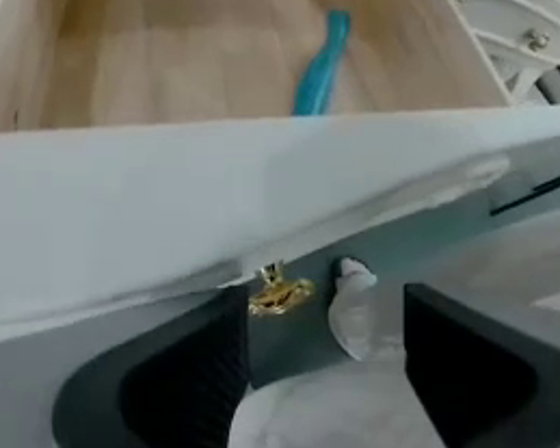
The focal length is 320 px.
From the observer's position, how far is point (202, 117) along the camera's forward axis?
216 mm

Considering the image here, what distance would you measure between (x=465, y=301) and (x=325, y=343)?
0.768m

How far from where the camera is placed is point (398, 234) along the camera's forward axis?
0.939 metres

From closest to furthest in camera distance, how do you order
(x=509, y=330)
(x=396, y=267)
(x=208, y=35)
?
(x=509, y=330)
(x=208, y=35)
(x=396, y=267)

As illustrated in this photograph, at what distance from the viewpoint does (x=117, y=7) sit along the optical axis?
217 mm

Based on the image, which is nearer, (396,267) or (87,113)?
(87,113)

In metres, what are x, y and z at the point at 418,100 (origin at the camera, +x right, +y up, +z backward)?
(0.121, 0.104, -0.254)

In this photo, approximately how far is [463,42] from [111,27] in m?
0.280

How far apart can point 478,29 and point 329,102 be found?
0.815 feet

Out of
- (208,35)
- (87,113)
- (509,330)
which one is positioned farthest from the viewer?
(208,35)

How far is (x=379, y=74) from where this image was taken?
269 millimetres

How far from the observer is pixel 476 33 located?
303 millimetres

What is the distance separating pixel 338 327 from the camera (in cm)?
76.9

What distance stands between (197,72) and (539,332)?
243 mm

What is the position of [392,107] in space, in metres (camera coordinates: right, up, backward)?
(0.100, 0.101, -0.264)

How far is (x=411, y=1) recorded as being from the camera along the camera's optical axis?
0.233 m

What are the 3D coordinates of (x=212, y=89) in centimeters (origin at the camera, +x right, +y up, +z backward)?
(-5.1, 9.5, -22.4)

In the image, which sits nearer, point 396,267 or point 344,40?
point 344,40

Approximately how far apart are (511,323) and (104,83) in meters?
0.256

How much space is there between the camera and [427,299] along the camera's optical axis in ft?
0.276

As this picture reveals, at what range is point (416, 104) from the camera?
25.7 cm

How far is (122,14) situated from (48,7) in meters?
0.058

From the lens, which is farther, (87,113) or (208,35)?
(208,35)
